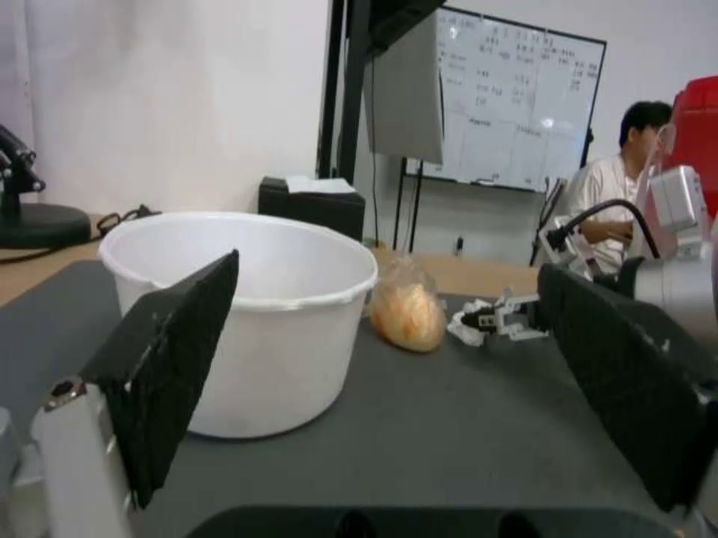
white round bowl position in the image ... <247, 314>
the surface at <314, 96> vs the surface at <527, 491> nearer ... the surface at <527, 491>
